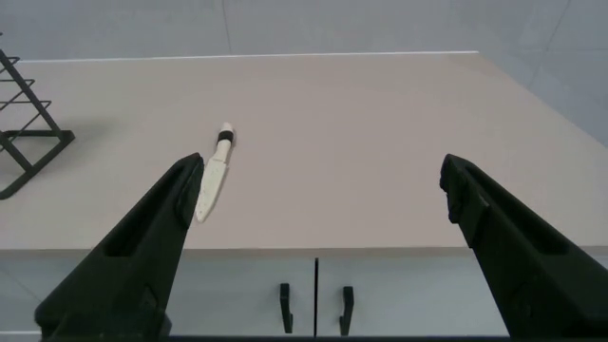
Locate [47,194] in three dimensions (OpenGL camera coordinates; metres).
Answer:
(-0.340, -0.029, -0.407)

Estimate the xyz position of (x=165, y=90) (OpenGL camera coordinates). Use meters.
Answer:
(-0.271, 0.164, -0.611)

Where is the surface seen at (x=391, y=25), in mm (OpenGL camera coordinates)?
(216, 354, -731)

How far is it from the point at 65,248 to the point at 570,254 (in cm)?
42.8

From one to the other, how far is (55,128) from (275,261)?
1.339ft

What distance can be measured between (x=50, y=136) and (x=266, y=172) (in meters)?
0.382

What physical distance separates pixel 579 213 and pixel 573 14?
0.624 m

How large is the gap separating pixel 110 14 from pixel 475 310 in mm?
956

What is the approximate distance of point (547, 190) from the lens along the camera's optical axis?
15.28 inches

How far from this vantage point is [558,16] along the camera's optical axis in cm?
71.2

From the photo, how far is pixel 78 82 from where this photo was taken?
66.8 centimetres

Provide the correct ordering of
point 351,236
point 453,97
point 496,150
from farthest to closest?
point 453,97 > point 496,150 > point 351,236

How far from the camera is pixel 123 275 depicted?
0.068 metres

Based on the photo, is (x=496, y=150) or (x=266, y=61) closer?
(x=496, y=150)

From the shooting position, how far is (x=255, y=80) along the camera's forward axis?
62.9 centimetres

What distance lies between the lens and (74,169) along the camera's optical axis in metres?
0.443

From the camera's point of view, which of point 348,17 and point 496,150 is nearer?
point 496,150

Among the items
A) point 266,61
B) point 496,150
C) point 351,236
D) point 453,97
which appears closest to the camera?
point 351,236

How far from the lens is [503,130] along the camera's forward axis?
0.482 meters

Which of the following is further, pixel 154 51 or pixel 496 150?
pixel 154 51

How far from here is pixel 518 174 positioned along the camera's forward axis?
410 millimetres

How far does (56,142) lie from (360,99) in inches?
20.22

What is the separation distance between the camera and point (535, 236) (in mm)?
83
